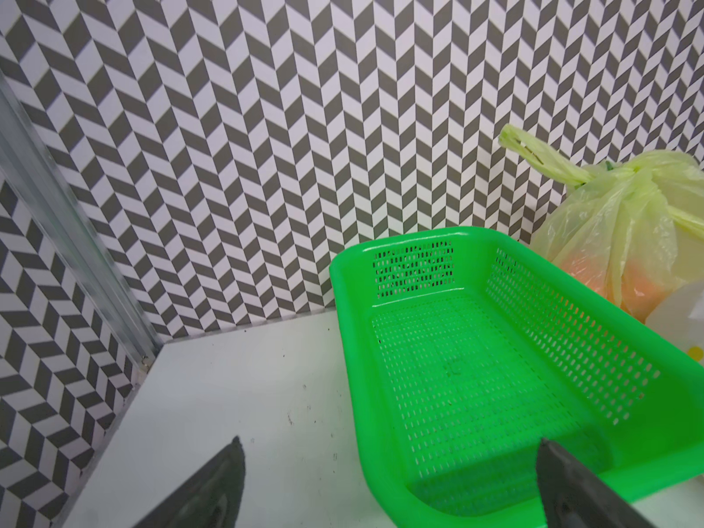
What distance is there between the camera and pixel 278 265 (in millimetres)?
474

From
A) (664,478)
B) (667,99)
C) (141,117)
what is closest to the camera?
(664,478)

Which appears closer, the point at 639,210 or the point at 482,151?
the point at 639,210

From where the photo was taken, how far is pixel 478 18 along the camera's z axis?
38.5 cm

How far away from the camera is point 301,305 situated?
50.5 cm

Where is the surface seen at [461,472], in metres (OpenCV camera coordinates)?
(0.100, 0.177, 0.252)

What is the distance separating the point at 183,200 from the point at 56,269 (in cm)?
15.8

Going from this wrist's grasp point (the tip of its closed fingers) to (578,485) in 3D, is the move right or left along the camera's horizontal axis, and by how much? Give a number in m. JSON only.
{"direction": "right", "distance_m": 0.047}

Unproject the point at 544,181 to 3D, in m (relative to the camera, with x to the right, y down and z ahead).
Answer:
(0.327, -0.131, 0.484)

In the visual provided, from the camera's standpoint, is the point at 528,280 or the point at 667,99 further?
the point at 667,99

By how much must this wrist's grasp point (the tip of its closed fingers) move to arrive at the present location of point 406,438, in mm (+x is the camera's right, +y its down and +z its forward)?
(49, 109, 195)

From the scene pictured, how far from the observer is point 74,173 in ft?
1.280

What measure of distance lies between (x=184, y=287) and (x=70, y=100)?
23.6 centimetres

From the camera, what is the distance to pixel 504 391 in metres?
0.313

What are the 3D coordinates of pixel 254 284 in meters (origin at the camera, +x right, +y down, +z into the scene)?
(-0.151, 0.033, 0.482)

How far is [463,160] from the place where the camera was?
0.452 meters

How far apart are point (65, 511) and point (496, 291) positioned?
0.560m

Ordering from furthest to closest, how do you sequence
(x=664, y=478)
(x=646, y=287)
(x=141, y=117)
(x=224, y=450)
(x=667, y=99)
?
(x=667, y=99) > (x=141, y=117) > (x=646, y=287) > (x=664, y=478) > (x=224, y=450)

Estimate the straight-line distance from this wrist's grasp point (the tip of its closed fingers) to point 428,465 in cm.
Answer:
21.8

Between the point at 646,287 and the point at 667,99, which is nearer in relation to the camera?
the point at 646,287

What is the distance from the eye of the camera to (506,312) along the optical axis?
0.395 m

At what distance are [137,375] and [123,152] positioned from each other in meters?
0.302

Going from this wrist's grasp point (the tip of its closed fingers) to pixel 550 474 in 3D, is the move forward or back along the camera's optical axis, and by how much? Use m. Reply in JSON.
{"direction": "back", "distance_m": 0.018}

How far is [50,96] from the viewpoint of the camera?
0.361m

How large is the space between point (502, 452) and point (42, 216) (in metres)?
0.554

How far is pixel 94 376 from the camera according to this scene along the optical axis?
405 mm

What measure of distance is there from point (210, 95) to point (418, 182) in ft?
0.958
